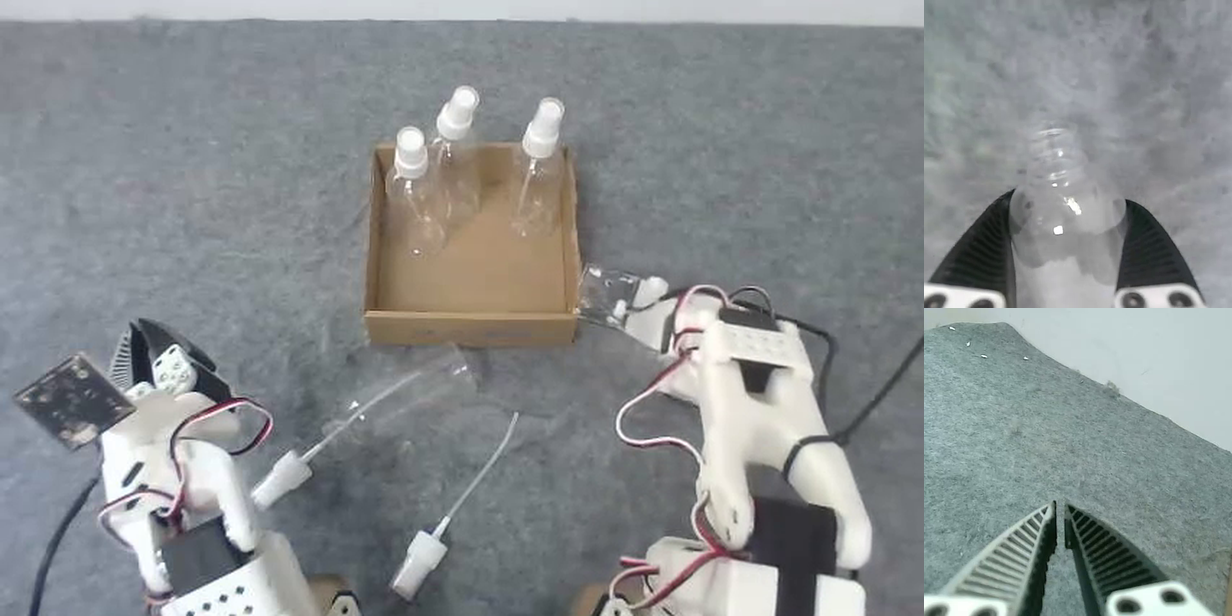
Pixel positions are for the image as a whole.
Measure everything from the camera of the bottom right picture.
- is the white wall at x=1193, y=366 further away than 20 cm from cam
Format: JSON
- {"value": true}
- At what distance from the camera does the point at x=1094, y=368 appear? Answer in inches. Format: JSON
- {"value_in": 20.7}
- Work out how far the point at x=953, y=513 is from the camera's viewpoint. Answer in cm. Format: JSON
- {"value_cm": 25.0}
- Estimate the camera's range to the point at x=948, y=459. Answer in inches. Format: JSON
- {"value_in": 11.3}
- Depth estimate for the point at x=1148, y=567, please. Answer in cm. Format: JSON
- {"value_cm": 9.0}
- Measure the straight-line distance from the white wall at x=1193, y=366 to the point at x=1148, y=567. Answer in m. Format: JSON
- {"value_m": 0.437}
